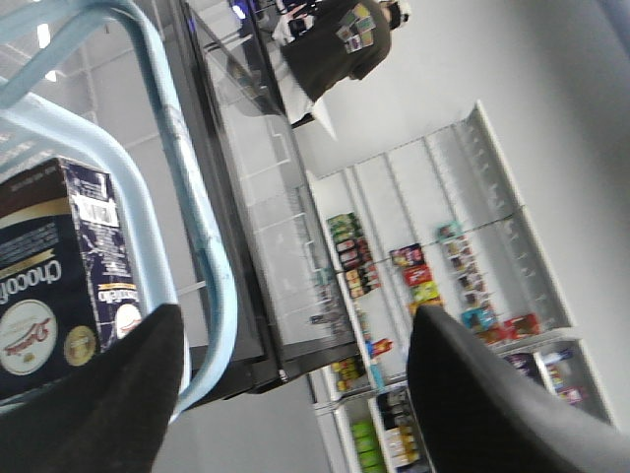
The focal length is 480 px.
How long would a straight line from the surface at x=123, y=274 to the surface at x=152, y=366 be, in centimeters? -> 20.1 cm
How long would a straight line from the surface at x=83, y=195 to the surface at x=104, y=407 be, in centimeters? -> 22.7 cm
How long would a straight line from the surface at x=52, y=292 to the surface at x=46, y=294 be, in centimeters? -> 0.4 cm
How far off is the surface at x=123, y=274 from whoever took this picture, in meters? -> 0.276 m
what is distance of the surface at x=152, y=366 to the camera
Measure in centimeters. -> 9.0 cm
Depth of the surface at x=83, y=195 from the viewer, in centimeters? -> 27.4 cm
